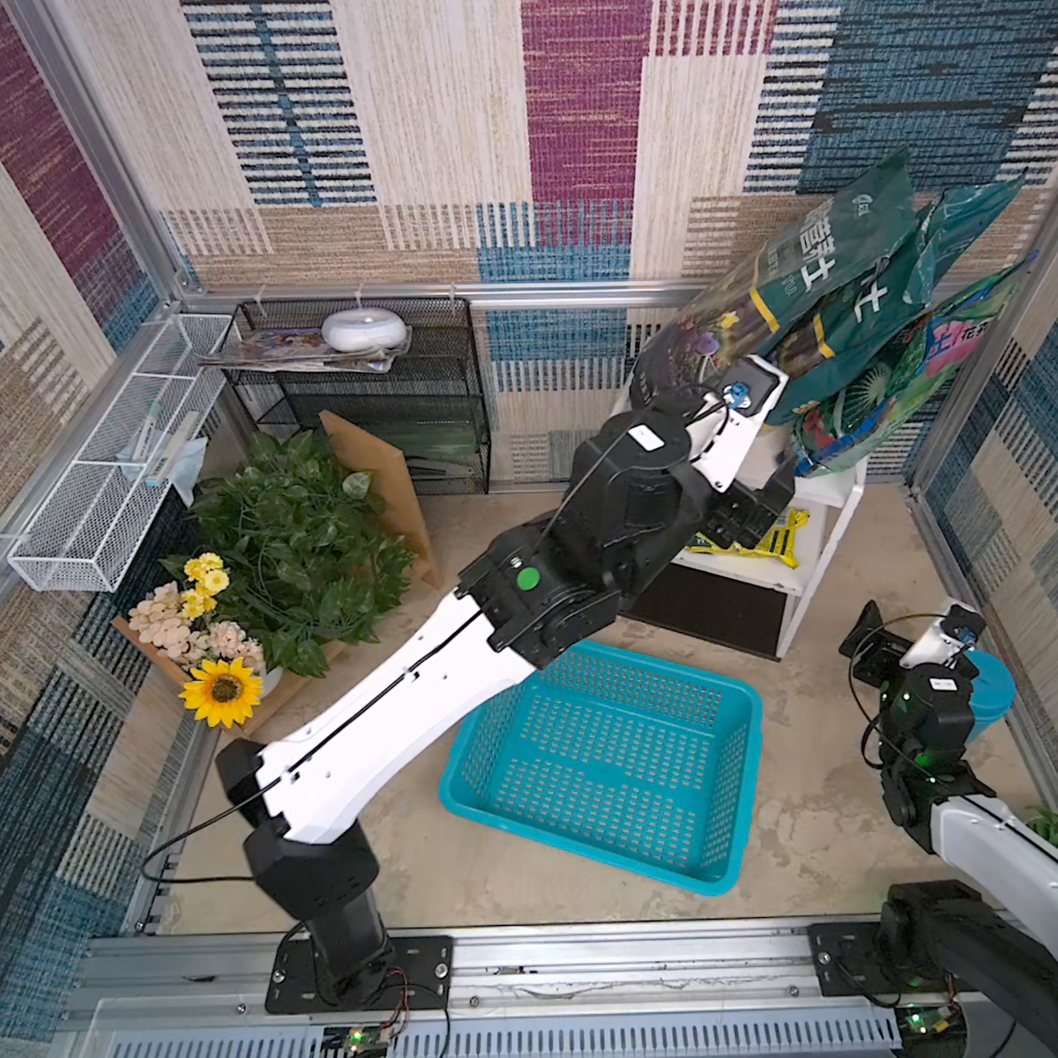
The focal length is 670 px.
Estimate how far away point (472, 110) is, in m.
0.781
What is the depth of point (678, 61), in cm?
74.7
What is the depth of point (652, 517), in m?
0.414
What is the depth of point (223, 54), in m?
0.735
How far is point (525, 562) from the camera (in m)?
0.428
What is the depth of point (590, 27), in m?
0.720
